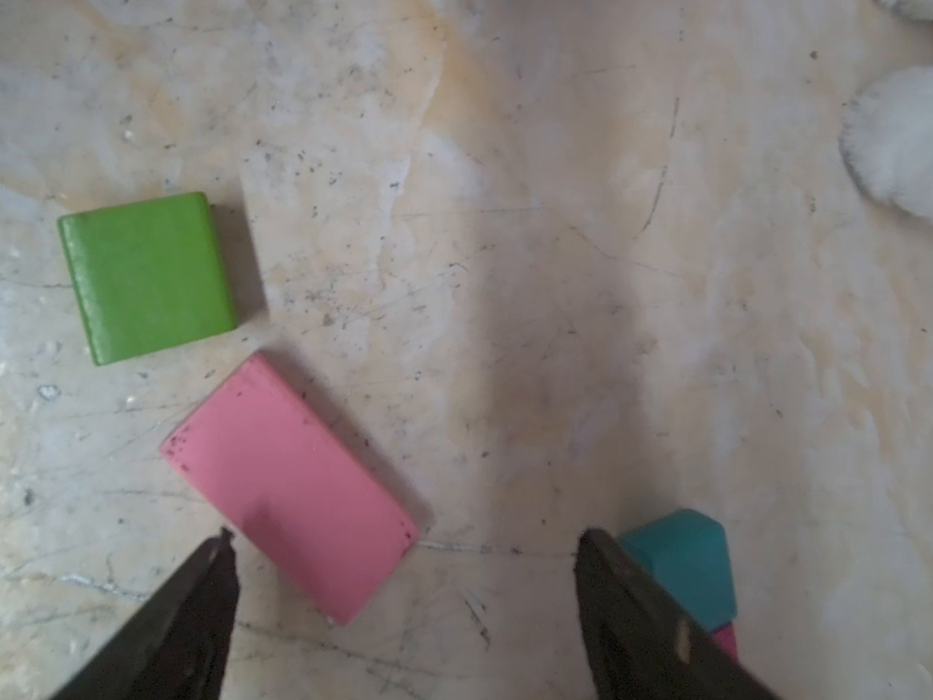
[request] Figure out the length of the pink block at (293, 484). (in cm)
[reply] 6.0 centimeters
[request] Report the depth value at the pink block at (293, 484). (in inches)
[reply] 4.3 inches
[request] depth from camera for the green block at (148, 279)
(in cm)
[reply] 10.2 centimeters
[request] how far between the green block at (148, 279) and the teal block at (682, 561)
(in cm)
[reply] 16.7 centimeters
